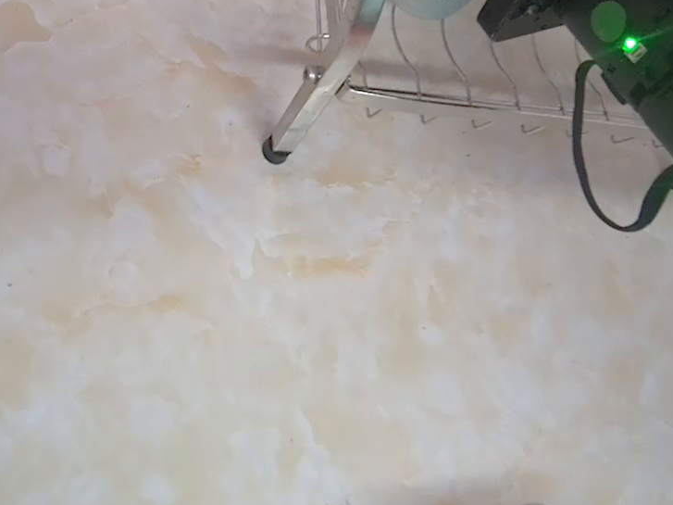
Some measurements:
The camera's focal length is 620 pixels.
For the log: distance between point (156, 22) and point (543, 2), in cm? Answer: Best guess: 21.1 cm.
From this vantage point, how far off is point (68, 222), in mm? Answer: It's 305 mm away.
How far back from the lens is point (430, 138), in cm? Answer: It's 41.9 cm away.
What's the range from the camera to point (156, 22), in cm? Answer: I'd estimate 35.2 cm.
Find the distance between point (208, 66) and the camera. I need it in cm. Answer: Point (208, 66) sits about 36.1 cm away.
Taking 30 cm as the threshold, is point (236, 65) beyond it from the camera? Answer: yes
